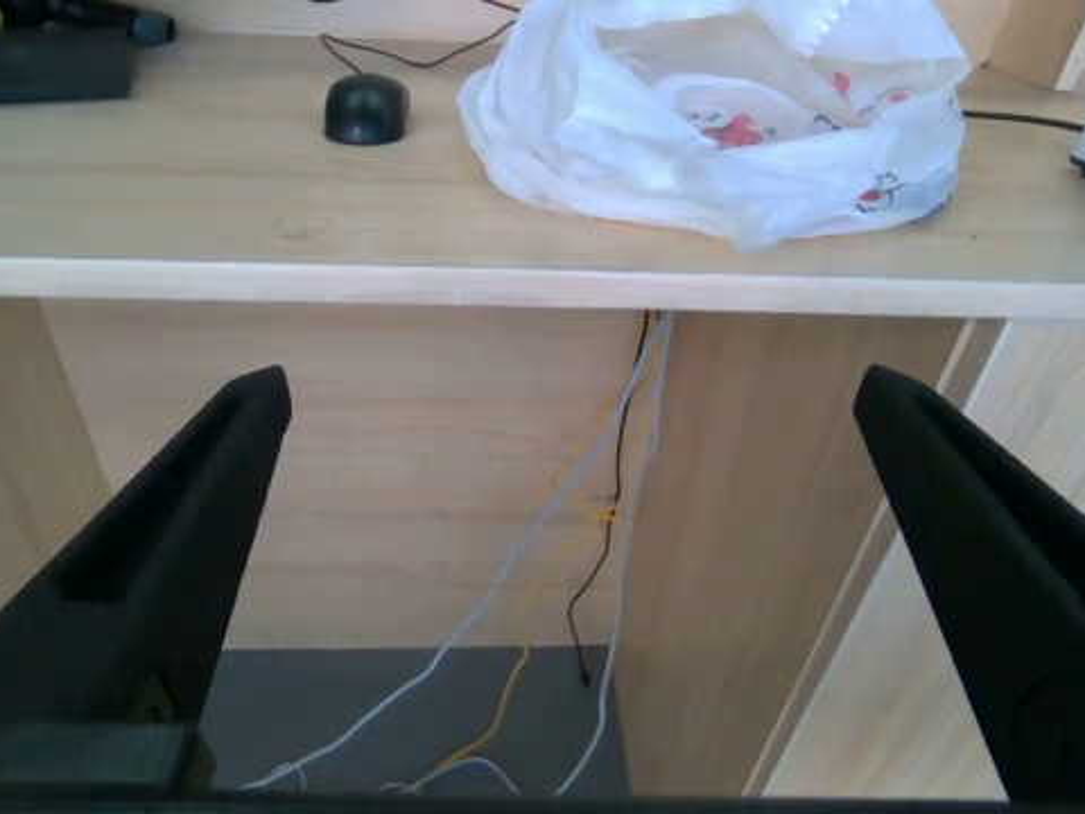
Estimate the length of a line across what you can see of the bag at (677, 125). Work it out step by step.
Physical size ≈ 27.4 cm
Opposite edges: (466, 125), (964, 125)
Size in pixels = 964 - 466 = 498 px
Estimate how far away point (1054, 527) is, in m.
0.093
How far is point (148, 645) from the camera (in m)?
0.077
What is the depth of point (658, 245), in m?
0.346
